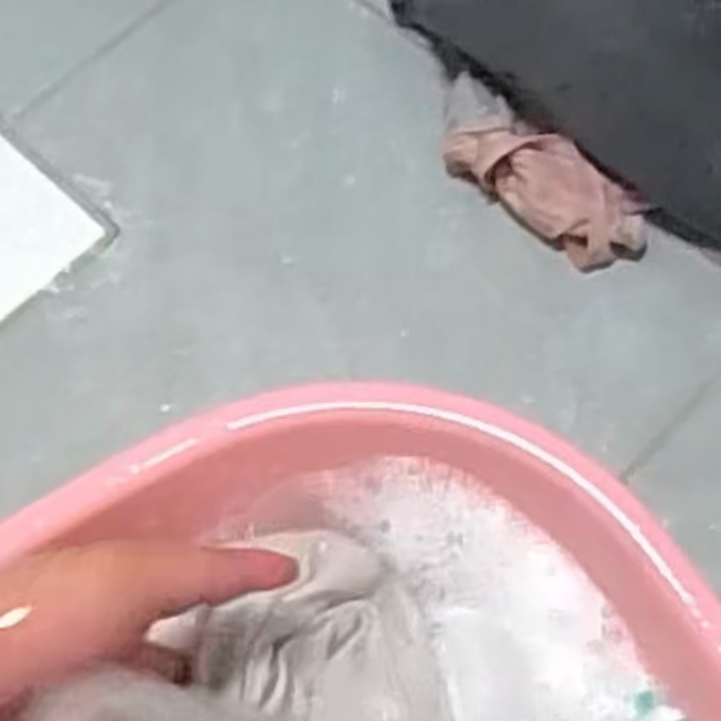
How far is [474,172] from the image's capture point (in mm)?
663

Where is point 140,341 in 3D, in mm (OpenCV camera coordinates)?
(-114, -11, 659)

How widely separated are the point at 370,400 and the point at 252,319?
0.185 meters

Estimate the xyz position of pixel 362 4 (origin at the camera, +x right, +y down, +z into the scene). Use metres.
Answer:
(0.001, -0.218, 0.746)

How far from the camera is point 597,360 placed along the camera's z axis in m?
0.624

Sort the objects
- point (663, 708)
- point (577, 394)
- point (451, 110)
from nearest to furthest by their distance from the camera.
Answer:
point (663, 708) → point (577, 394) → point (451, 110)

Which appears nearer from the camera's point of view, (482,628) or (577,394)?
(482,628)

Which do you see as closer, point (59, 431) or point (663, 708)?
point (663, 708)

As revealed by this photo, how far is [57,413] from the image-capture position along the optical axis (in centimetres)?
65.2

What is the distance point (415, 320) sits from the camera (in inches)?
25.70

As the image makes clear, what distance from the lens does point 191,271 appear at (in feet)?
2.214

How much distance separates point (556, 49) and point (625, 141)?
6.0cm

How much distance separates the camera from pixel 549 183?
642mm

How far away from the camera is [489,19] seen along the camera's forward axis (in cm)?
64.6

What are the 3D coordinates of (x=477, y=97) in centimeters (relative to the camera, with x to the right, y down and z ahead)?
(6.5, -14.7, 67.9)

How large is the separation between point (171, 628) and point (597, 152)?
0.320 m

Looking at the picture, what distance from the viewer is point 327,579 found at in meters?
0.506

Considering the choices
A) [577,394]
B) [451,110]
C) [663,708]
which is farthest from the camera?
[451,110]

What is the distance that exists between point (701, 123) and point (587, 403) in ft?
0.498

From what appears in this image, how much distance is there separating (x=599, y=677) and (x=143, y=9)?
0.501 metres

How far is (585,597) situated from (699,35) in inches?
12.19

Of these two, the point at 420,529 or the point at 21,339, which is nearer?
the point at 420,529

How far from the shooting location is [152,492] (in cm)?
49.6
